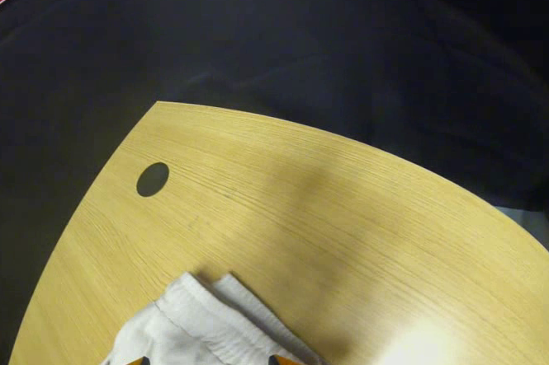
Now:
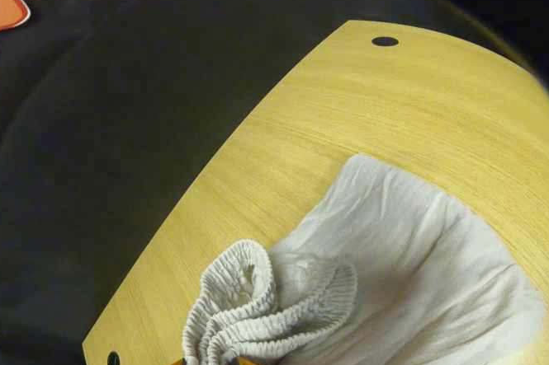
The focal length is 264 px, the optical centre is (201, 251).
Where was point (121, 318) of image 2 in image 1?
[43, 363]
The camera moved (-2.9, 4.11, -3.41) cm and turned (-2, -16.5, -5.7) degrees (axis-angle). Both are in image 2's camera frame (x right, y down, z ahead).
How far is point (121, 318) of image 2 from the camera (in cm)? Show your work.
In image 1: (43, 363)
Lens distortion: too large to triangulate
Depth by eye ≈ 46.0 cm
